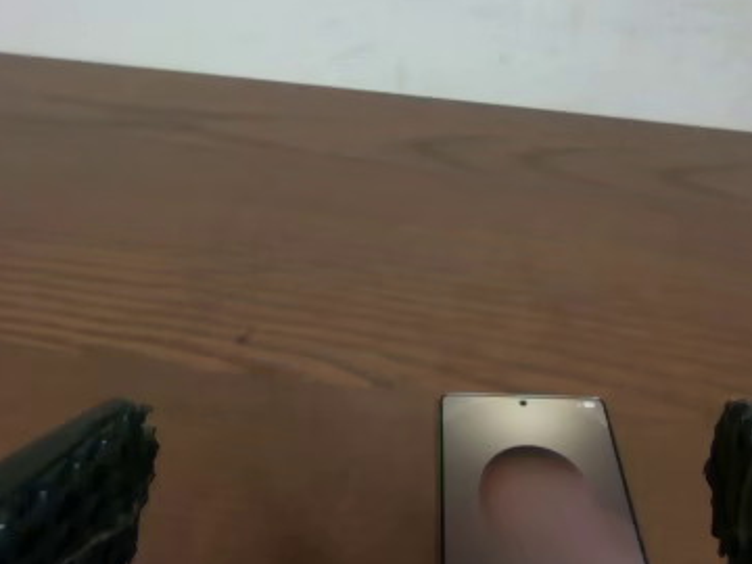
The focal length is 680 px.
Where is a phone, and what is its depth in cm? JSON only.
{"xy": [537, 504], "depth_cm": 27.2}
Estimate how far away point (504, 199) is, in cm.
47.0
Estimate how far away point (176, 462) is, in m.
0.275
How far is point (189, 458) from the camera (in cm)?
27.7
